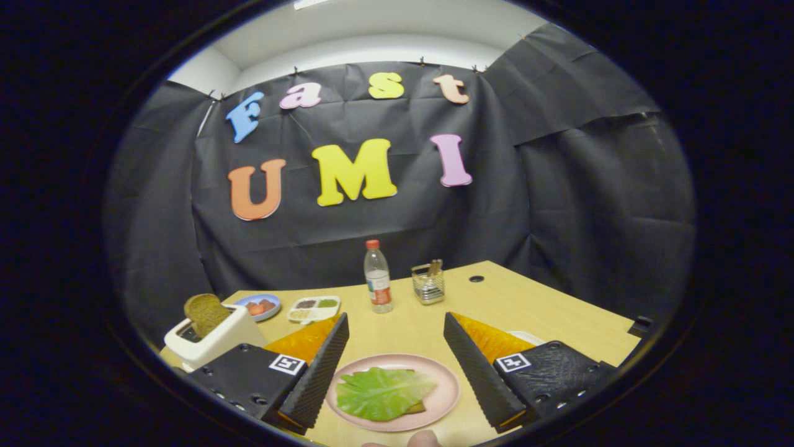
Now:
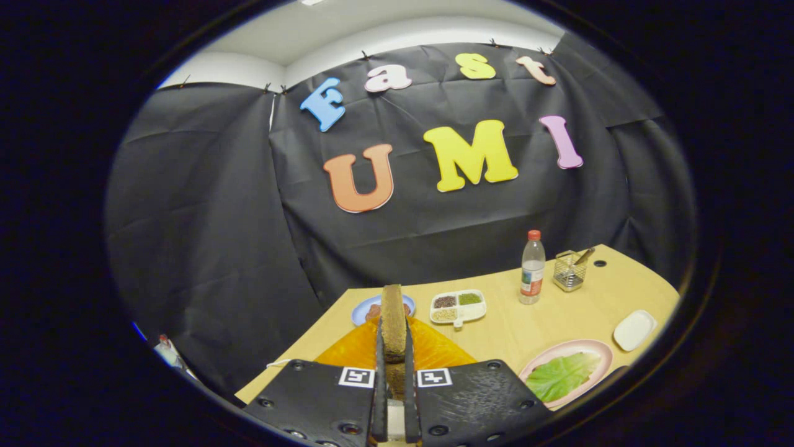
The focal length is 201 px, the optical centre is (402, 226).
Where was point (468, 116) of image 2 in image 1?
[357, 135]
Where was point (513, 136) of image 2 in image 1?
[398, 154]
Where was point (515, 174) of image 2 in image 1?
[393, 191]
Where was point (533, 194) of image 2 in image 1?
[411, 210]
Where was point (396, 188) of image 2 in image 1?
[283, 200]
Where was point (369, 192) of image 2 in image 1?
[260, 202]
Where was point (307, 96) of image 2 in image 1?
[235, 107]
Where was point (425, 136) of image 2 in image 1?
[313, 153]
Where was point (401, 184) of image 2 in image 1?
[288, 197]
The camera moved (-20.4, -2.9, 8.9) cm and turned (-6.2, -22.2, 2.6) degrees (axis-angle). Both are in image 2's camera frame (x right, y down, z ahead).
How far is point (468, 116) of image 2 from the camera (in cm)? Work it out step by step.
Same point in image 1: (357, 135)
Lens distortion: too large to triangulate
Depth ≈ 73.1 cm
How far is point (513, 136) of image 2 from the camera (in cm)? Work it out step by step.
Same point in image 1: (398, 154)
Lens distortion: too large to triangulate
Depth ≈ 70.9 cm
